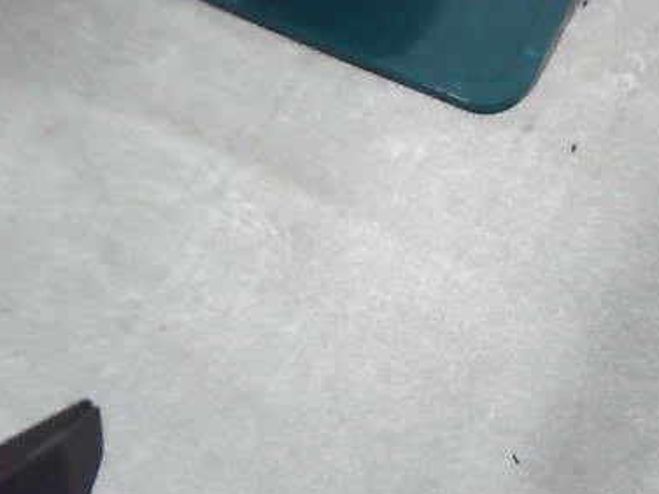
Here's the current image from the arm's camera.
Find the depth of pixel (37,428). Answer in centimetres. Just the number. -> 11.5
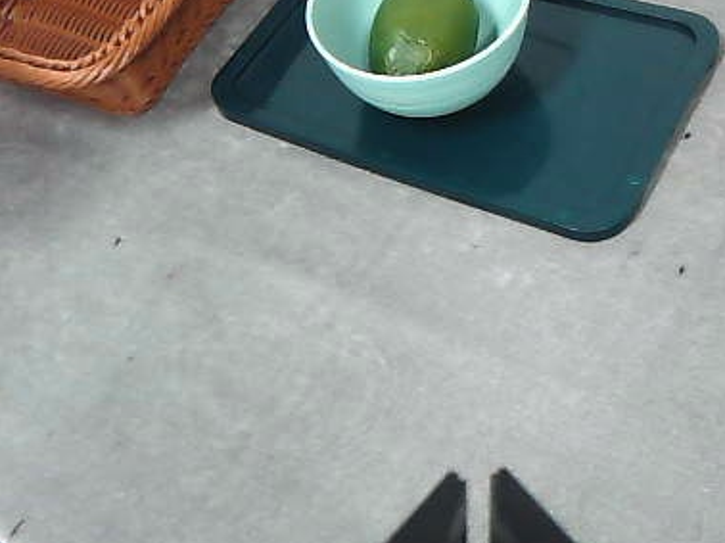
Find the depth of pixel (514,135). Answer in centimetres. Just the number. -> 47.2
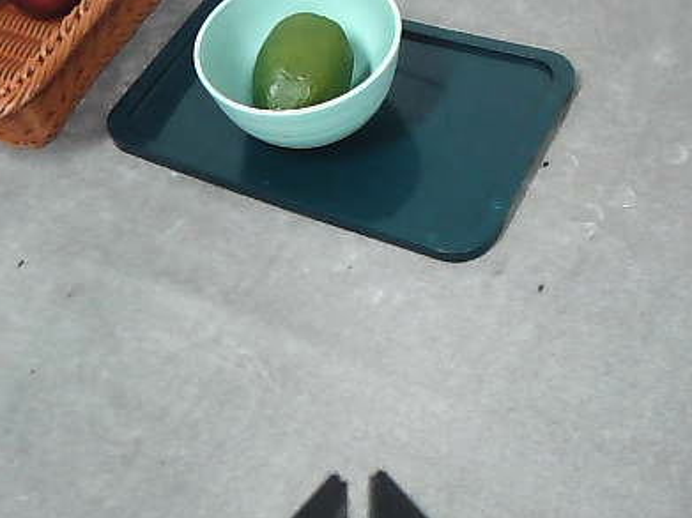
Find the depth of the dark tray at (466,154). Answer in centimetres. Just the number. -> 47.6
